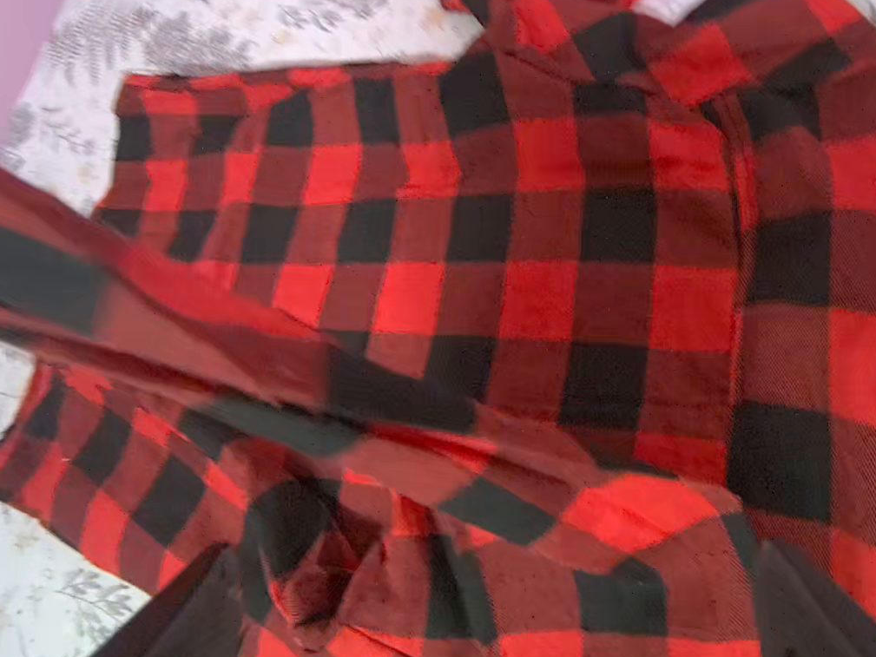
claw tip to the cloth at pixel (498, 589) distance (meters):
0.185
